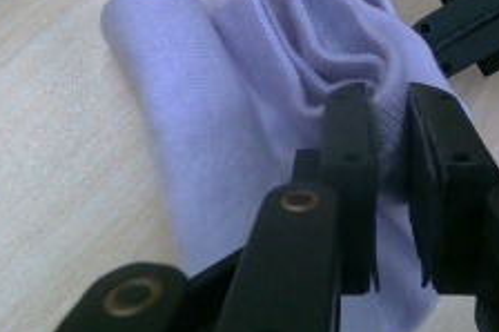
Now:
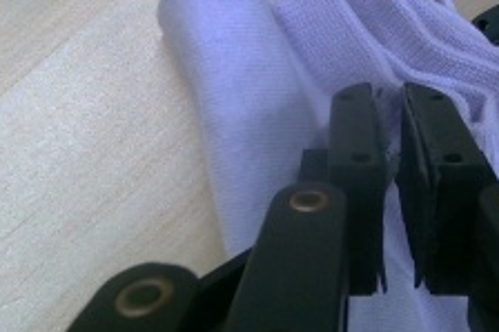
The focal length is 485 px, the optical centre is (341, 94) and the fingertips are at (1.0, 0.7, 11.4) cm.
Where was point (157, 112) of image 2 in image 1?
[107, 123]
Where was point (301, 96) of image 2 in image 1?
[242, 99]
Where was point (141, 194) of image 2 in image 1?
[93, 204]
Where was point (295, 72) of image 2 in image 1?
[235, 76]
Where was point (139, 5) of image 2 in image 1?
[87, 19]
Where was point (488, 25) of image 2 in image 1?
[431, 29]
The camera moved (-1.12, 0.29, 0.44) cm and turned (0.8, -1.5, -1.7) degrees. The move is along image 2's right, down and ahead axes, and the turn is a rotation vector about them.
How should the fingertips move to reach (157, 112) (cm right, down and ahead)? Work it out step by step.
Same point in image 1: (107, 123)
Lens distortion: small
Without the rotation = (107, 123) rotated by (-0.8, 1.5, 1.7) degrees = (121, 123)
Parallax in x = 121 - 157 = -36 px
Pixels from centre = 121 - 341 = -220 px
Depth = (focal length * move right - pixels from centre * move ahead) / parallax = (485 * (-1.12) - (-220) * 0.44) / (-36) = (-543.2 - (-96.8)) / (-36) = -446.4 / (-36) = 12.4 cm
Right of the camera = (x - centre x) * depth / focal length = (157 - 341) * 12.4 / 485 = -4.7 cm
Down from the camera = (y - centre y) * depth / focal length = (112 - 94) * 12.4 / 485 = 0.5 cm
Offset = (right, down, depth) - fingertips = (-4.7, 0.5, 12.4) - (1.0, 0.7, 11.4) = (-5.7, -0.2, 1.0) cm
Would the fingertips close on that exact spot? no
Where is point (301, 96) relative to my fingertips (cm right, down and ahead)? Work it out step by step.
Same point in image 1: (242, 99)
Lens distortion: small
Without the rotation = (242, 99) rotated by (-0.8, 1.5, 1.7) degrees = (255, 103)
Parallax in x = 255 - 301 = -46 px
Pixels from centre = 255 - 341 = -86 px
Depth = (focal length * move right - pixels from centre * move ahead) / parallax = (485 * (-1.12) - (-86) * 0.44) / (-46) = (-543.2 - (-37.84)) / (-46) = -505.36 / (-46) = 11.0 cm
Right of the camera = (x - centre x) * depth / focal length = (301 - 341) * 11.0 / 485 = -0.9 cm
Down from the camera = (y - centre y) * depth / focal length = (96 - 94) * 11.0 / 485 = 0.0 cm
Offset = (right, down, depth) - fingertips = (-0.9, 0.0, 11.0) - (1.0, 0.7, 11.4) = (-1.9, -0.7, -0.4) cm
Would the fingertips close on that exact spot? yes
